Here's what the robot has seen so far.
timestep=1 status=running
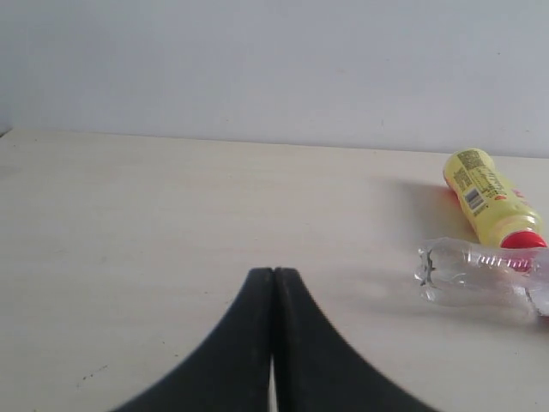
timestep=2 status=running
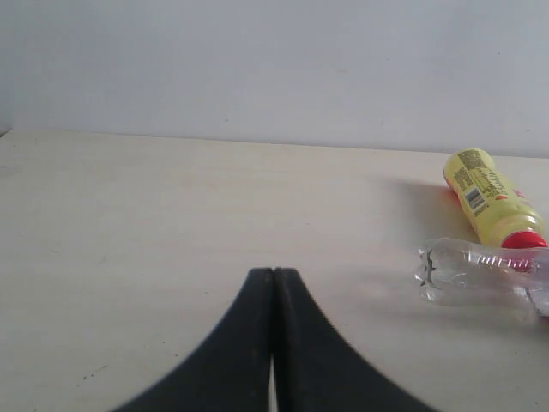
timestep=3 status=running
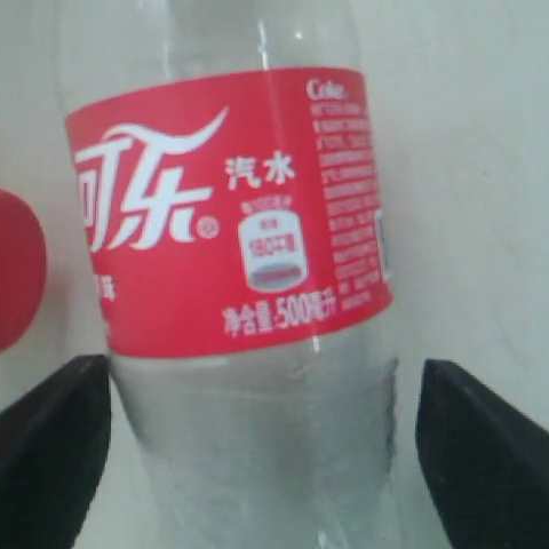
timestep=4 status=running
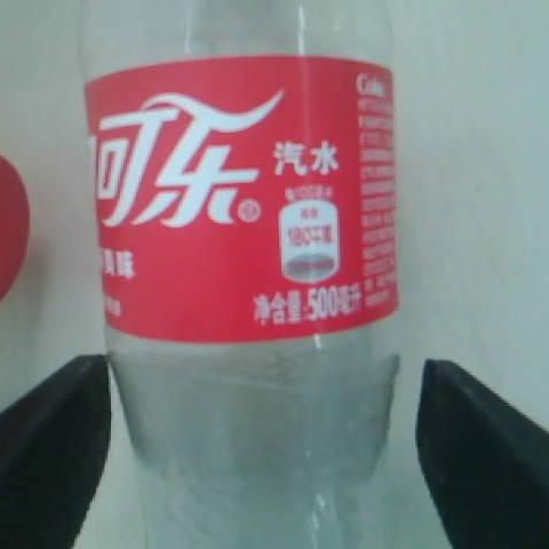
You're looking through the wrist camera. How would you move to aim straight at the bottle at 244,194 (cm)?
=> left by 0.5, up by 4.9
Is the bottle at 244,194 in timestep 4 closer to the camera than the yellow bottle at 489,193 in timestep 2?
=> Yes
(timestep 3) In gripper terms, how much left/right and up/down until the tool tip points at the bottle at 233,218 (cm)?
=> left by 0.6, up by 4.6
